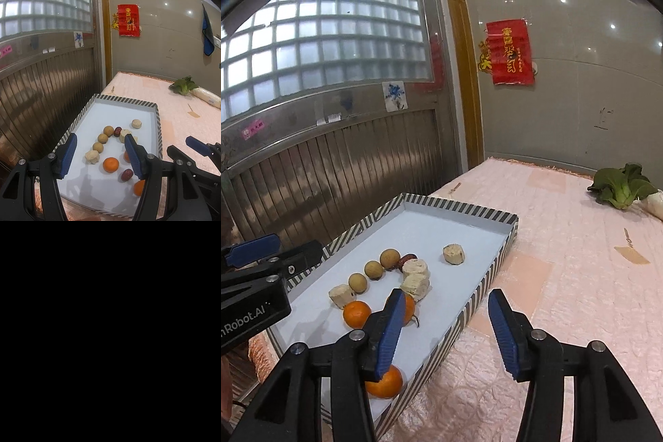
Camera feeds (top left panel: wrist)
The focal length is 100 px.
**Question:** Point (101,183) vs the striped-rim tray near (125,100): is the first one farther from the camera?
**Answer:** no

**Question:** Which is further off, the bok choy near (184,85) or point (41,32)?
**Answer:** bok choy near (184,85)

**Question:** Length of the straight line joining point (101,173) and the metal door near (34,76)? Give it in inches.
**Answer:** 12.8

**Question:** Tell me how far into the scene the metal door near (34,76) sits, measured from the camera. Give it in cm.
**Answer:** 24.6

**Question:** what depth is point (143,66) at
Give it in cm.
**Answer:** 76.2

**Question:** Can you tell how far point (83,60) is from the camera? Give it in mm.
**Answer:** 497

